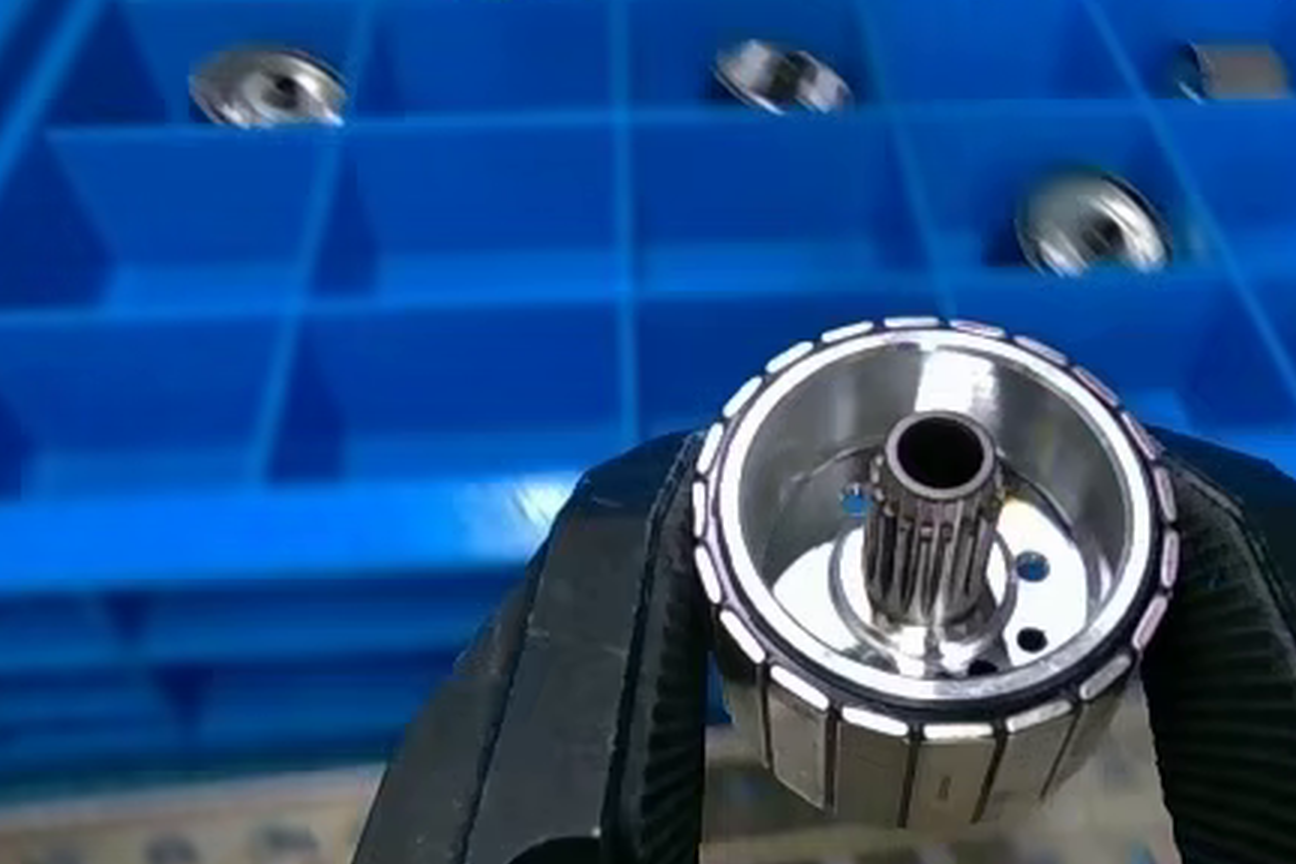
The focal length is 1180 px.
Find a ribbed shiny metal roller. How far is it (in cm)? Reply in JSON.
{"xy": [940, 517], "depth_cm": 7.9}
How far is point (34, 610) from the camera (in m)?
0.143
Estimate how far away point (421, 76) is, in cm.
27.1
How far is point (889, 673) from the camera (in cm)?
7.6
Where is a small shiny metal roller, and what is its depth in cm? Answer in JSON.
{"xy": [253, 85], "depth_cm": 24.8}
